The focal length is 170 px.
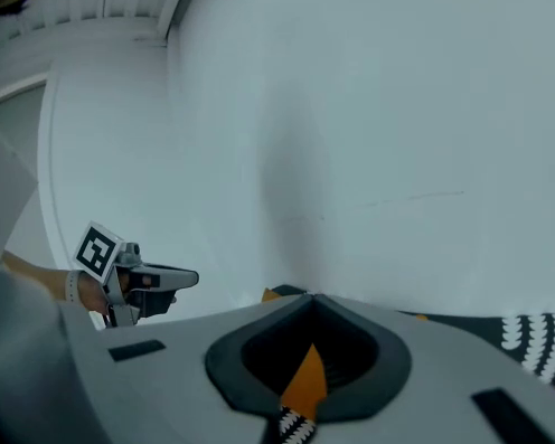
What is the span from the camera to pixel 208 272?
119.2 centimetres

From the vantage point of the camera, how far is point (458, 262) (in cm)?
21.8

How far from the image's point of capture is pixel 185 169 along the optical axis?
1.171 metres

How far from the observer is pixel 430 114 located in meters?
0.188

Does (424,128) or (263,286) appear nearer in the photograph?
(424,128)

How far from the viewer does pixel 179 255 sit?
1.105 meters

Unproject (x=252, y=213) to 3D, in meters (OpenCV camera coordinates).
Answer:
(-0.107, -0.037, 0.723)

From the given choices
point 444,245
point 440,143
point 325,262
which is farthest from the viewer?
point 325,262

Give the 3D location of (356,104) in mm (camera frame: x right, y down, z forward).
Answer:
(156, -251, 285)

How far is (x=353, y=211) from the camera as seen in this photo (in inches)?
14.99

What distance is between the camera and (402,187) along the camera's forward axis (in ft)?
0.901

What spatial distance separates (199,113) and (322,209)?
0.930m

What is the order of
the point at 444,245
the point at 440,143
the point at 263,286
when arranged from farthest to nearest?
the point at 263,286, the point at 444,245, the point at 440,143

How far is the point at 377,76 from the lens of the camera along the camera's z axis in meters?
0.229

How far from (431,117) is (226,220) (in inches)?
36.78

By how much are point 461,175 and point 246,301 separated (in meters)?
1.247

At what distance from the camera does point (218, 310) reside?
1185mm

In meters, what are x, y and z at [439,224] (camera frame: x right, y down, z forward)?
(0.309, 0.007, 0.236)

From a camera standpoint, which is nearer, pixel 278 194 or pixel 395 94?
pixel 395 94

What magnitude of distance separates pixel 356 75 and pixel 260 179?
446mm

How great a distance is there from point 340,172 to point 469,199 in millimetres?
279

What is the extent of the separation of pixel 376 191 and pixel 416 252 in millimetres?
163

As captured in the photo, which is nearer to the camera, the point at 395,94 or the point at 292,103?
the point at 395,94
